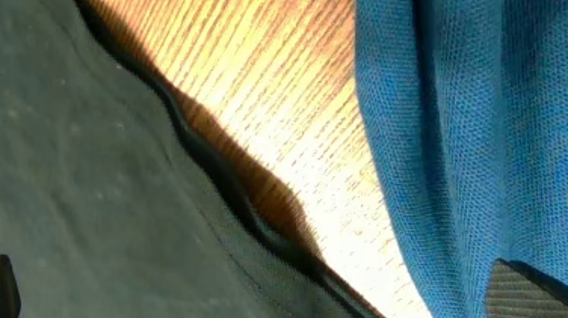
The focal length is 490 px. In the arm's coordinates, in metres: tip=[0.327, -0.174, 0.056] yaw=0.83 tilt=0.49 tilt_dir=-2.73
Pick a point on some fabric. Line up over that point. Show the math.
Fabric: pixel (30, 157)
Where the gripper would land: (358, 168)
Offset right in the image ≈ -0.155 m
Offset up in the image ≈ -0.024 m (measured in the arm's xy plane; from this camera angle, the point appears above the landing spot)
Image right, in the arm's axes = (cos(yaw), sin(yaw)) = (cos(0.83), sin(0.83)) = (0.675, 0.738)
Image up, in the arm's axes = (-sin(yaw), cos(yaw)) = (-0.738, 0.675)
Move = offset right × image right + offset up × image up = -0.155 × (0.675, 0.738) + (-0.024) × (-0.738, 0.675) = (-0.087, -0.131) m
New position = tip + move = (0.327, -0.174) + (-0.087, -0.131) = (0.240, -0.305) m
Distance to move = √((-0.087)² + (-0.131)²) = 0.157 m
Lined up before the move (within 0.02 m)? 0.157 ≥ 0.02, so no
